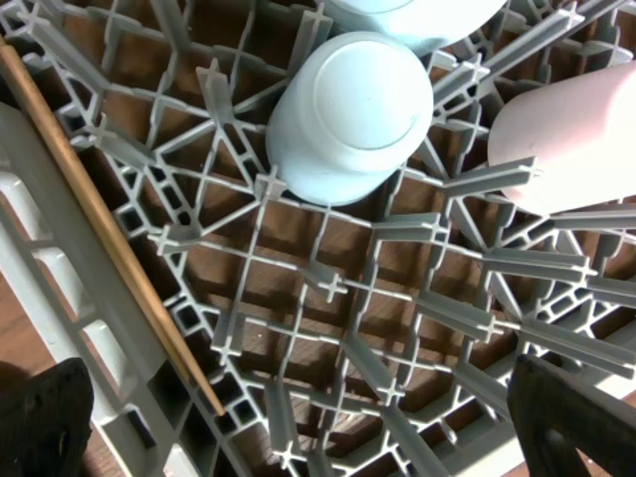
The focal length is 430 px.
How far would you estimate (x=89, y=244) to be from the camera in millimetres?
225

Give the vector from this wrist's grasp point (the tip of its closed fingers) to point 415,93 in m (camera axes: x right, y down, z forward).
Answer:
(0.045, -0.093, 0.080)

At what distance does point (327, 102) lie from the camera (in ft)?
0.56

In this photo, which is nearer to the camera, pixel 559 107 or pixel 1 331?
pixel 559 107

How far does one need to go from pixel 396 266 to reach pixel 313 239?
0.06m

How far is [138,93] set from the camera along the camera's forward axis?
24.3 centimetres

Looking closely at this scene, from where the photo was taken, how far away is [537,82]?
0.28m

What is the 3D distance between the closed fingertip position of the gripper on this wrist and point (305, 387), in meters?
0.19

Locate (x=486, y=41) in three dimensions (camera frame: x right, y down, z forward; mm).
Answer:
(106, -123, 274)

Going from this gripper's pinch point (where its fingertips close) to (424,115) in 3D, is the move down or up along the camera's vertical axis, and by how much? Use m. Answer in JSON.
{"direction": "up", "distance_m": 0.084}

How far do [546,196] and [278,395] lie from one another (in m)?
0.19

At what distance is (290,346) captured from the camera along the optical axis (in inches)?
10.75

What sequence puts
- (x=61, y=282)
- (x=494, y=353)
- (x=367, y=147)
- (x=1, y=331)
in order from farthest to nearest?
(x=494, y=353) > (x=1, y=331) > (x=61, y=282) > (x=367, y=147)

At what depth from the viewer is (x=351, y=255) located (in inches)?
11.13

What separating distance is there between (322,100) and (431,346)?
191 millimetres

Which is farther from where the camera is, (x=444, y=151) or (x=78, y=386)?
(x=444, y=151)

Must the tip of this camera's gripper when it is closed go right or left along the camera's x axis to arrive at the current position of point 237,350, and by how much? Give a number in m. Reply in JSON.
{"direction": "left", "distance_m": 0.029}

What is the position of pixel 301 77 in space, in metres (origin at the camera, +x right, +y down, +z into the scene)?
(-0.007, -0.065, 0.173)

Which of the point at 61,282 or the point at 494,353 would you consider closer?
the point at 61,282

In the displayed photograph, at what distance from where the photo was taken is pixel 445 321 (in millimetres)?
237

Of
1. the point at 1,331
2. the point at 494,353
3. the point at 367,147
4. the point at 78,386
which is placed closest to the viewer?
the point at 78,386

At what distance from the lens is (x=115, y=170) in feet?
0.80

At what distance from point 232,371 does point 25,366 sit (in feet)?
0.42

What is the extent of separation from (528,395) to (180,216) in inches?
8.31

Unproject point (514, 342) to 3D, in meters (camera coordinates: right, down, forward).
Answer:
(0.134, 0.071, 0.302)

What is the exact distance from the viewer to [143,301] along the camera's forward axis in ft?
0.79

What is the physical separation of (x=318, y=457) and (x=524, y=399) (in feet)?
0.67
